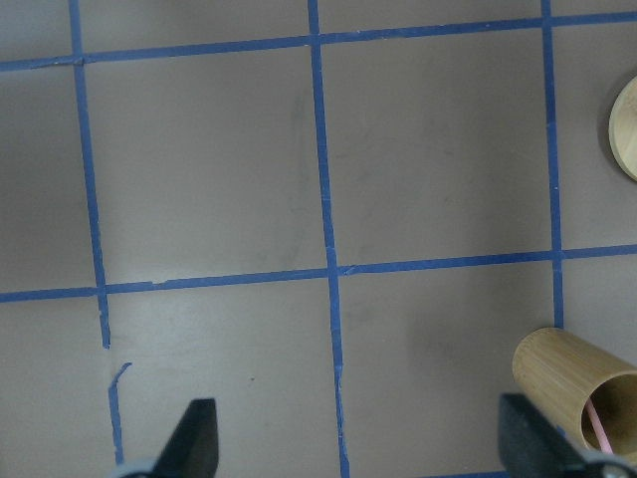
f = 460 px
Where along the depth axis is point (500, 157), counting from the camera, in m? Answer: Maybe 0.482 m.
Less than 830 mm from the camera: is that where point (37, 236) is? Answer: Yes.
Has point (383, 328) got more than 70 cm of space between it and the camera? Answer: No.
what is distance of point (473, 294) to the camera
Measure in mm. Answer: 493 mm or so.
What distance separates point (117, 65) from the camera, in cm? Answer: Maybe 47.3 cm.
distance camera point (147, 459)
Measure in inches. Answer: About 20.0 in.
